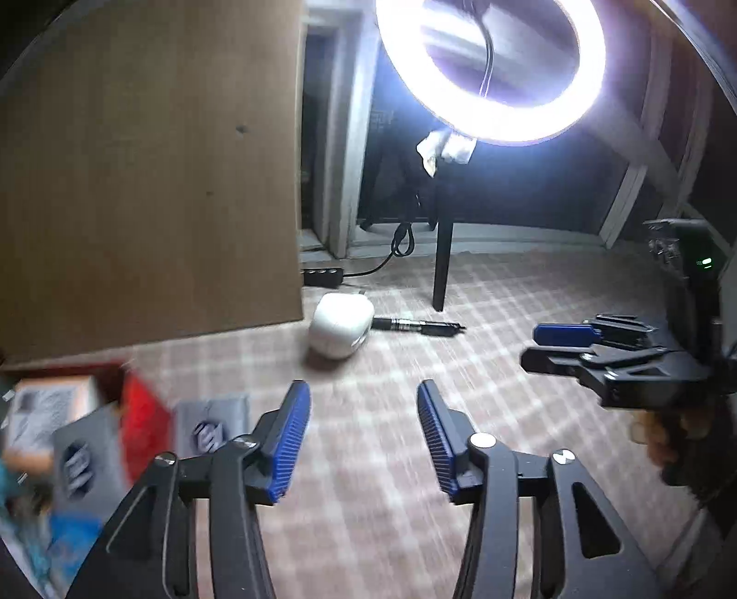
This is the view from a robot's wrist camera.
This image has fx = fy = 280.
Query: Estimate the distance between the camera and the point at x=298, y=208.
Result: Roughly 0.257m
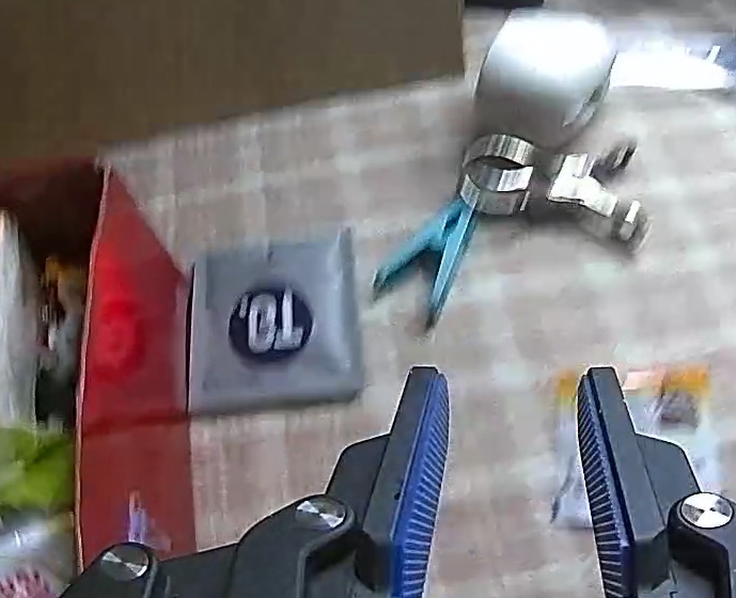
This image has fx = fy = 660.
Query: Estimate the distance between the camera and the point at x=206, y=48.
Result: Roughly 0.305m
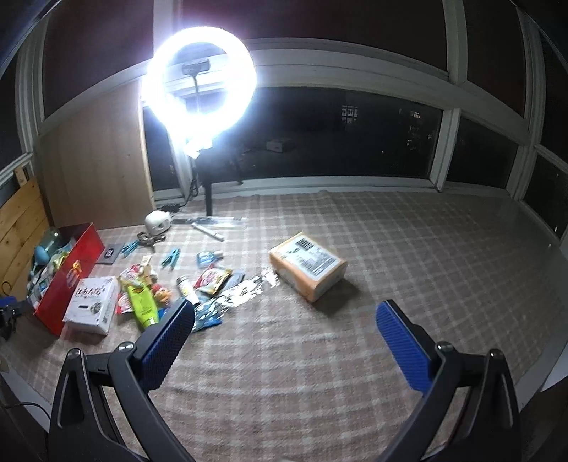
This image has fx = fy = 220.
Query: Estimate the distance between the camera and the point at x=132, y=326.
Result: Roughly 0.297m
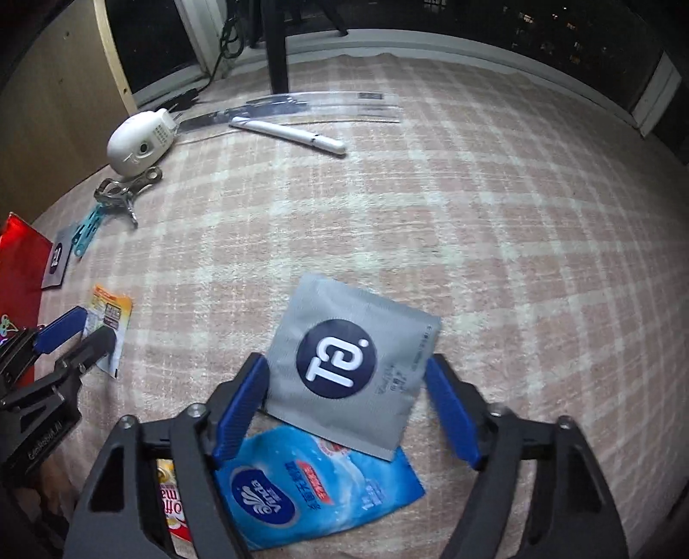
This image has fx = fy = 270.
Query: Estimate the distance between the camera and the point at x=240, y=333.
Result: Roughly 0.130m
